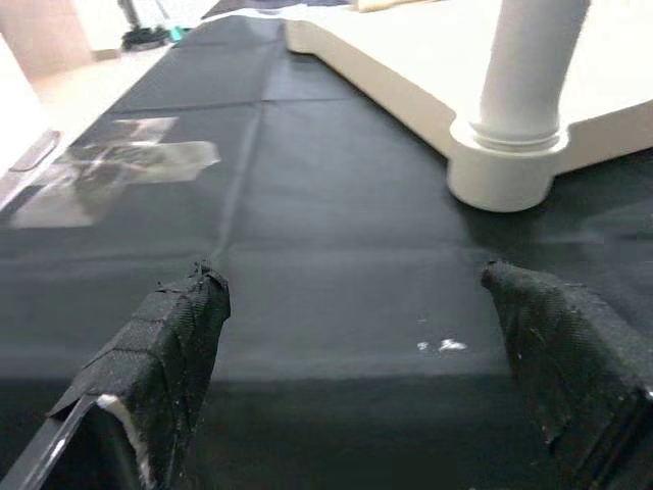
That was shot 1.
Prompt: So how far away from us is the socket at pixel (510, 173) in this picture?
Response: about 8.1 inches

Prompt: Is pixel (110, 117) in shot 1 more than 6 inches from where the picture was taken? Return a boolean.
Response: true

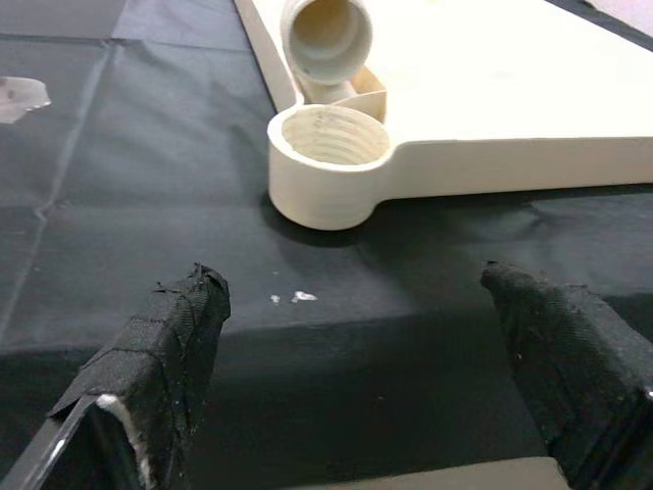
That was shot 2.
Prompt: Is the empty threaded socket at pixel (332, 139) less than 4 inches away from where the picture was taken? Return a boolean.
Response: false

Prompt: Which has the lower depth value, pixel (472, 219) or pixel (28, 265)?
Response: pixel (28, 265)

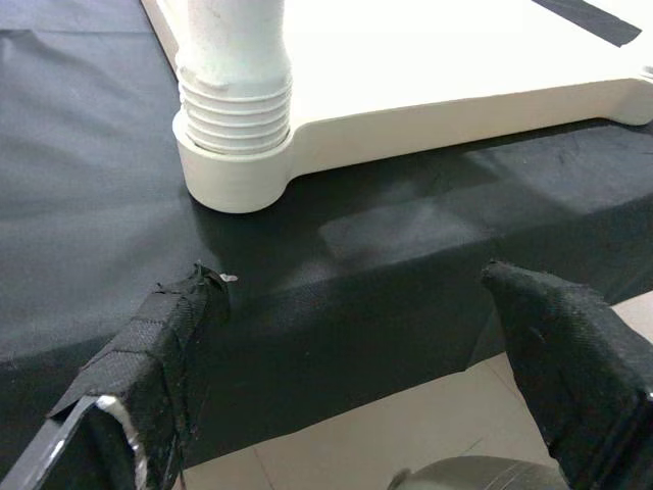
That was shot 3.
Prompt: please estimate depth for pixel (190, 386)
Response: about 3.1 inches

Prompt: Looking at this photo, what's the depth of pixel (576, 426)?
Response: about 2.8 inches

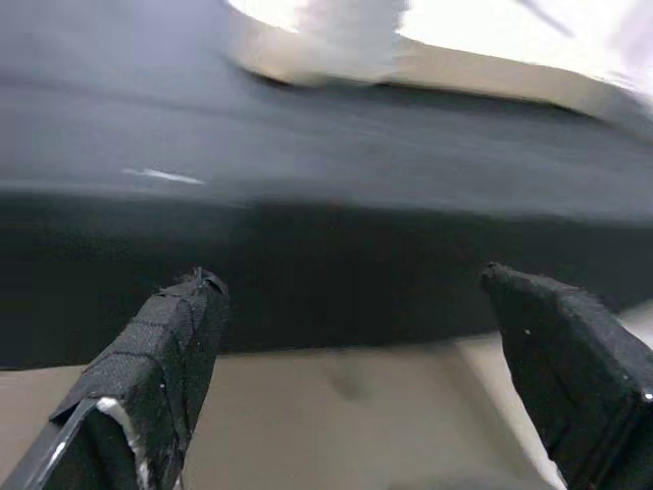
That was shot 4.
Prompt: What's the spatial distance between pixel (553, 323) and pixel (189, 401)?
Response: about 2.8 inches

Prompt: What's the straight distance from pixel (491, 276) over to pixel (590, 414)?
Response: about 1.6 inches

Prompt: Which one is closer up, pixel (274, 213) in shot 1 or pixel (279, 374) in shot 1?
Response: pixel (279, 374) in shot 1

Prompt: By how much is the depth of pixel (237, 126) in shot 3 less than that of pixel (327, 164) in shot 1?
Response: 4.5 inches

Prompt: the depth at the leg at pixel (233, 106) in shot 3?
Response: about 6.2 inches

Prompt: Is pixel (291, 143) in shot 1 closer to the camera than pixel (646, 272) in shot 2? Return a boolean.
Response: false

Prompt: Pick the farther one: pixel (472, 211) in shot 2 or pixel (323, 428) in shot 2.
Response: pixel (472, 211) in shot 2

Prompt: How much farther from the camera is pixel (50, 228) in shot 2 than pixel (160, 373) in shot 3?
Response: 4.5 inches

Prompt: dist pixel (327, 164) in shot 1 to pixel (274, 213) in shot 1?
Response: about 2.4 inches

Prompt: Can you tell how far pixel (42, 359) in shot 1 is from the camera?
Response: about 6.6 inches

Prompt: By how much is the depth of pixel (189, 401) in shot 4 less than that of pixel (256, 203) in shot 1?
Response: 6.6 inches

